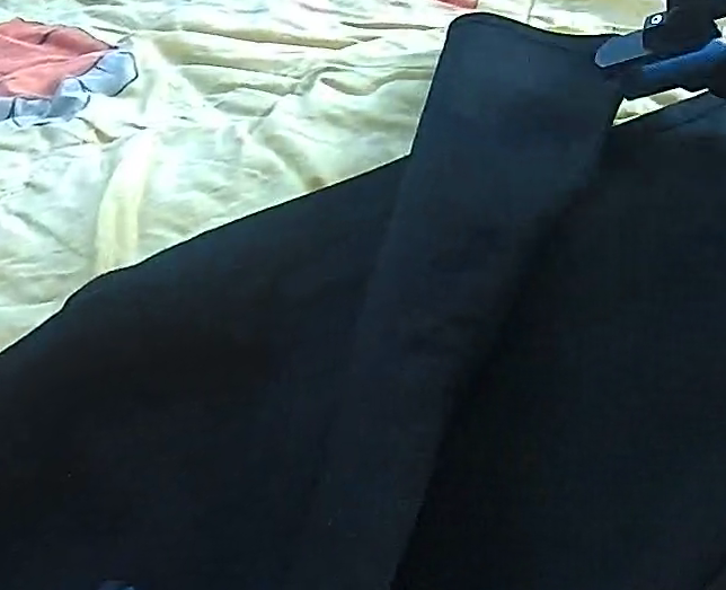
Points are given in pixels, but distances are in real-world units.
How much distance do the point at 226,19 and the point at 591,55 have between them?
220 millimetres

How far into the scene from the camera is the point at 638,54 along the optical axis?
311mm

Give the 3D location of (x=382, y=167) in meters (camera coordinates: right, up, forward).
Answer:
(0.007, 0.044, 0.291)

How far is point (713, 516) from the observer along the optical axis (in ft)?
0.542

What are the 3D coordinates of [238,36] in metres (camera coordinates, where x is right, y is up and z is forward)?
(-0.065, 0.142, 0.441)

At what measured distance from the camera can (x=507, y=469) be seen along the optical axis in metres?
0.184

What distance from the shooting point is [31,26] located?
50.5 cm

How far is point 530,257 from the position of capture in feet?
0.765

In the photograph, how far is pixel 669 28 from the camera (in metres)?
0.297

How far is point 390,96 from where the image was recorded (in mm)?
359

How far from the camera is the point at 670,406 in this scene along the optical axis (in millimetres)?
193

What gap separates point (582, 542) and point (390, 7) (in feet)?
1.235

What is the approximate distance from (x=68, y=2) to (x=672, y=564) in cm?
54.9

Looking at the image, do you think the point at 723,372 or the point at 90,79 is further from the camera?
the point at 90,79

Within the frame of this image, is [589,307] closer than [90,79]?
Yes

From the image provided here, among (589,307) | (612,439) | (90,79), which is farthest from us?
(90,79)

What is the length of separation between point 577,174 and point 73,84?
0.245 meters

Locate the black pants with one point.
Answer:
(170, 460)
